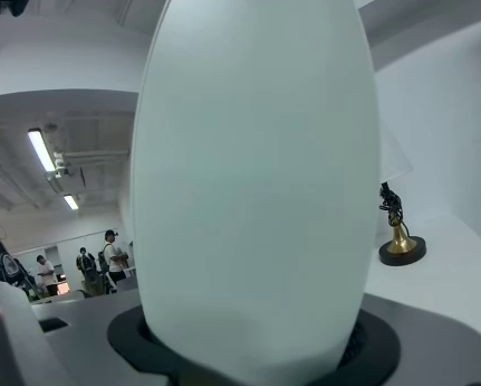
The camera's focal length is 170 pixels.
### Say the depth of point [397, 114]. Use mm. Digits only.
432

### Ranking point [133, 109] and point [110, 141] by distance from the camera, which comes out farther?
point [110, 141]

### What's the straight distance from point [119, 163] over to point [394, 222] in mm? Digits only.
4640

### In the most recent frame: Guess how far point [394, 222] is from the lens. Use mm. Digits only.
344

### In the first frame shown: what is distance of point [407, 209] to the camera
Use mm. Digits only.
449

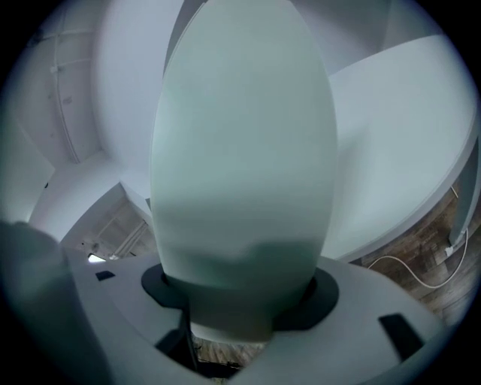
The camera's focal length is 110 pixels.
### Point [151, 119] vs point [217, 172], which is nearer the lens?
point [217, 172]

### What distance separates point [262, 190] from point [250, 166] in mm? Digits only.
11

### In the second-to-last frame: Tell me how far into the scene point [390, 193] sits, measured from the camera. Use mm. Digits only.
356

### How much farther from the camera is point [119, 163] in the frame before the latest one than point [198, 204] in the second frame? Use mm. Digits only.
3501

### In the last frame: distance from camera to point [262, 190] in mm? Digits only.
45

